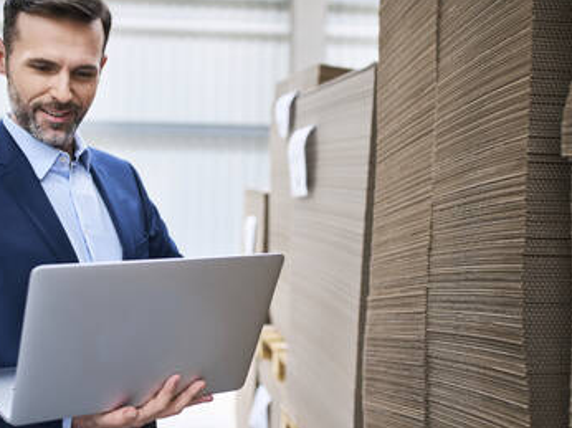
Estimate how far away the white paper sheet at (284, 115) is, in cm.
209.6
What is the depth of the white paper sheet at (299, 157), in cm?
181.6
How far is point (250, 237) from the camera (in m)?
2.766
